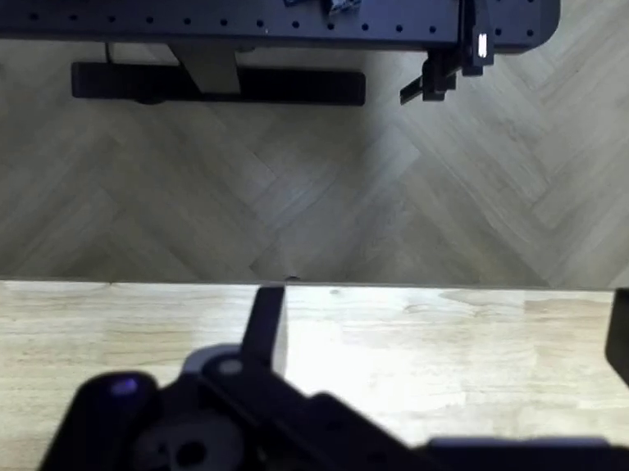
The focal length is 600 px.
Between the point at (x=409, y=305) and the point at (x=533, y=170), the one more in the foreground is the point at (x=409, y=305).
Going straight from the point at (x=115, y=113) to the point at (x=409, y=305) covers 1.0 meters.
In this image, the depth of the point at (x=115, y=113) is roughly 1.4 meters.
